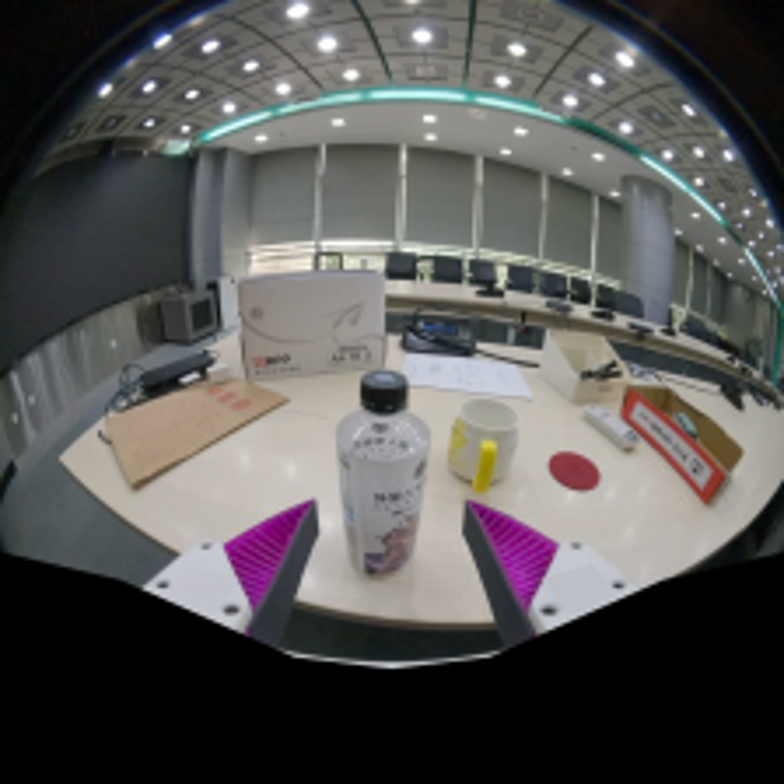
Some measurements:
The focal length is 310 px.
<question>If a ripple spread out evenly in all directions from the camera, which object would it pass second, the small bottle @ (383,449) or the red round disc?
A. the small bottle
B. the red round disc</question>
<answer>B.</answer>
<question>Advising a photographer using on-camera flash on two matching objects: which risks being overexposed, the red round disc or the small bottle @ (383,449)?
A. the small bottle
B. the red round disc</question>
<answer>A.</answer>
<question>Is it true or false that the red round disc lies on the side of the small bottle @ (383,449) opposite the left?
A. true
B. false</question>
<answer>A.</answer>
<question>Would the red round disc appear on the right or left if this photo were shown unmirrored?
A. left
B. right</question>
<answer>B.</answer>
